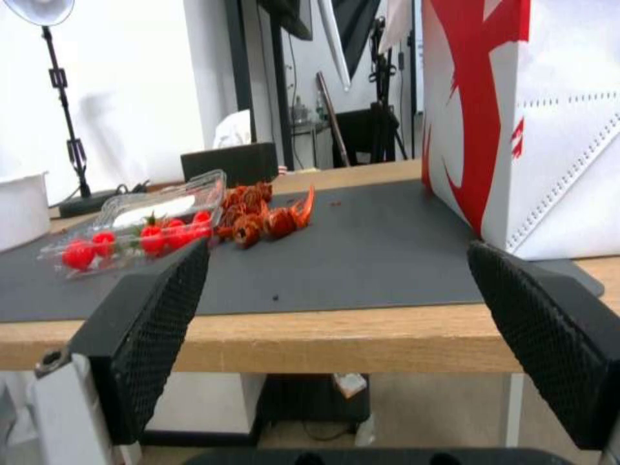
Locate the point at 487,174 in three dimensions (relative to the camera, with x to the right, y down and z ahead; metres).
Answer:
(0.154, -0.040, 0.277)

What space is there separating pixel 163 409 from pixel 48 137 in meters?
0.83

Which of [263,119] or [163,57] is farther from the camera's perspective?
[263,119]

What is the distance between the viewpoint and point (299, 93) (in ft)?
9.21

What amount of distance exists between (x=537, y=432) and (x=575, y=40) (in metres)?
1.18

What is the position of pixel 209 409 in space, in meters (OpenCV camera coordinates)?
(-0.395, 0.498, 1.181)

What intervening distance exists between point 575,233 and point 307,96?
2731mm

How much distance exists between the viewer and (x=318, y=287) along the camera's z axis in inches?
10.89

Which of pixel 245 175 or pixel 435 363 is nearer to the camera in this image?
pixel 435 363

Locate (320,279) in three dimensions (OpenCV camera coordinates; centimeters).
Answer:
(0.6, 3.1, 28.8)

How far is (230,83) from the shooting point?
1.07 metres

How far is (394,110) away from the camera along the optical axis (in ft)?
8.44

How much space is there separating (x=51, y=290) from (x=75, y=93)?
811mm

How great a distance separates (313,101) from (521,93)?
8.885ft

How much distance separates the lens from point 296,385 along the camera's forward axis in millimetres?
1302

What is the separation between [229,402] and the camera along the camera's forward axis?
1157 millimetres

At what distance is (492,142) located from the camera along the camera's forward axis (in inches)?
10.51

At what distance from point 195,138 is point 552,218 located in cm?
84.2

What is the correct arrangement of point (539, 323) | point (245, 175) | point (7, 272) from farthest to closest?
point (245, 175) → point (7, 272) → point (539, 323)

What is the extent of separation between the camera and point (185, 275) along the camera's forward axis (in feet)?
0.33

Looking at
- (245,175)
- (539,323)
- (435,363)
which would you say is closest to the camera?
(539,323)

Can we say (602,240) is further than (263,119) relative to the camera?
No

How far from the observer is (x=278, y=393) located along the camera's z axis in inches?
50.42
